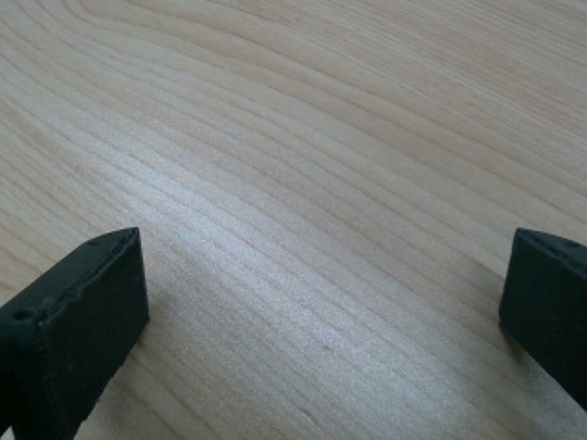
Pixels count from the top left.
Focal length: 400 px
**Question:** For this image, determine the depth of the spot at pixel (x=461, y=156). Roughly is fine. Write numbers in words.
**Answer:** Twelve centimetres

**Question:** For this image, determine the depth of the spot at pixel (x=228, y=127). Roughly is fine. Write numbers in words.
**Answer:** Thirteen centimetres

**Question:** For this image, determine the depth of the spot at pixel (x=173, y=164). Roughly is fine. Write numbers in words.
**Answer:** Twelve centimetres

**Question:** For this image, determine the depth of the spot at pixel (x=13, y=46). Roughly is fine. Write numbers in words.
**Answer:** Fourteen centimetres

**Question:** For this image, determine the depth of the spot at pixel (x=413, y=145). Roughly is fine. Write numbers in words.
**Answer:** Twelve centimetres

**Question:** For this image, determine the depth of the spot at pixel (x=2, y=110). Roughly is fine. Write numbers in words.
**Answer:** Thirteen centimetres

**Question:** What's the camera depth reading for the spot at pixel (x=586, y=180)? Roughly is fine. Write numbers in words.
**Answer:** Twelve centimetres

